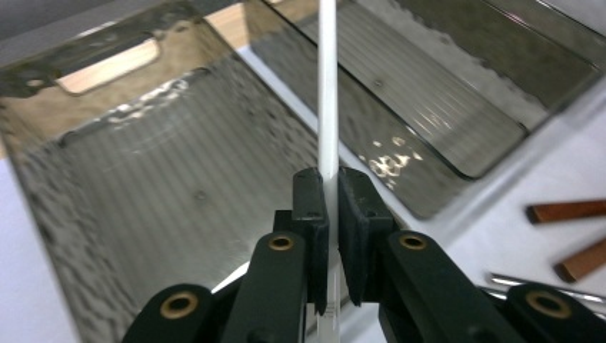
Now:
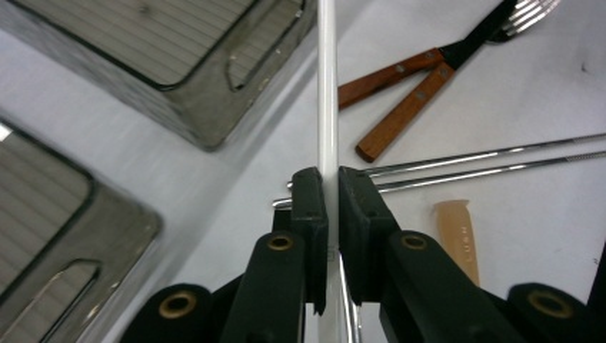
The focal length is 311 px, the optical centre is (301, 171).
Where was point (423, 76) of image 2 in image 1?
out of view
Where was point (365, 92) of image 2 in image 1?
[572, 216]
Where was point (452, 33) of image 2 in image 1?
out of view
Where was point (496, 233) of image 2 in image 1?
out of view
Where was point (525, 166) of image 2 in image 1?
out of view
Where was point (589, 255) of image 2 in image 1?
out of view
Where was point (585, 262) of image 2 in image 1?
out of view
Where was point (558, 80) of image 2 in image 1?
out of view
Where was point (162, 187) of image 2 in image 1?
hidden
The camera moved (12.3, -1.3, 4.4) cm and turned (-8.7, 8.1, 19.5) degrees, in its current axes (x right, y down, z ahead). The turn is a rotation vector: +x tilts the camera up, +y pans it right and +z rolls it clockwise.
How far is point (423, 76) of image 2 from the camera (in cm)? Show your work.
Same point in image 1: out of view, so can't triangulate
Estimated depth ≈ 23.4 cm
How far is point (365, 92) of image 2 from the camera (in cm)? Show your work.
Same point in image 1: (572, 216)
Lens distortion: small
With the camera's turn undone = (572, 216) rotated by (8.7, -8.1, -19.5) degrees = (498, 90)
Parallax in x = 498 - 365 = 133 px
Pixels from centre = 498 - 301 = 197 px
Depth = (focal length · move right - pixels from centre · move ahead) / parallax = (311 · 12.3 - 197 · 4.4) / 133 = (3825.3 - 866.8) / 133 = 2958.5 / 133 = 22.2 cm
